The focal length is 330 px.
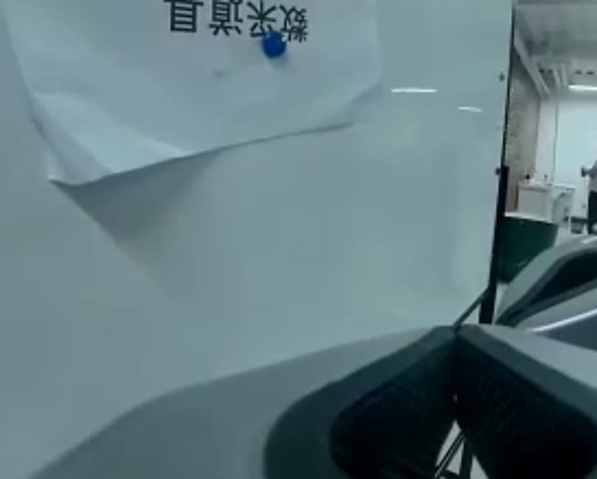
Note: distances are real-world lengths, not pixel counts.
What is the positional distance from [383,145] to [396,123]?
0.035 metres

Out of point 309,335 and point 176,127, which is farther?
point 309,335

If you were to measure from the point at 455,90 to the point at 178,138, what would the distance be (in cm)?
41.1

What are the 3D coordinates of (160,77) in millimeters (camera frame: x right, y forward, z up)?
(-86, 192, 88)

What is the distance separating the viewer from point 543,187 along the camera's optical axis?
10.632 ft

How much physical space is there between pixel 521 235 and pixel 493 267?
6.729 ft

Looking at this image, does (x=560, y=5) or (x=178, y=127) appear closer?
(x=178, y=127)

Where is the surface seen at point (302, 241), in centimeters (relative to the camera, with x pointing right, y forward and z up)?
(0.4, 29.8, -0.2)

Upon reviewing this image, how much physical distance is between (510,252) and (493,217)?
2131mm

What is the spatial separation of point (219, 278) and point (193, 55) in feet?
0.477

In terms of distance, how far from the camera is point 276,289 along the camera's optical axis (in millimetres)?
289

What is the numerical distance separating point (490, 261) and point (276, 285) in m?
0.614

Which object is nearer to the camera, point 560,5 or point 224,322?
point 224,322

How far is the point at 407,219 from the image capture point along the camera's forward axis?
1.341 feet

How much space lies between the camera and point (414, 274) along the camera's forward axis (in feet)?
1.462

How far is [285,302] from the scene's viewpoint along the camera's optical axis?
0.977 feet

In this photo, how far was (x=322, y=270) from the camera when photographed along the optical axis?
32.2cm

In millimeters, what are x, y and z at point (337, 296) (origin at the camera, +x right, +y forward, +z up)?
(37, 344, -57)

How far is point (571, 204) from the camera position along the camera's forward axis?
3.069 metres

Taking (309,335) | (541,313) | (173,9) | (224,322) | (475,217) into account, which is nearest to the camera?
(541,313)

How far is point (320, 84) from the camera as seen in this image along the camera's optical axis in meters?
0.268

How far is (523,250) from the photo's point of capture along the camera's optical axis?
90.75 inches

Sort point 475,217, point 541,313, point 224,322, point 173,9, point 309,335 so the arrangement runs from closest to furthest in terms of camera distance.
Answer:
point 541,313
point 173,9
point 224,322
point 309,335
point 475,217
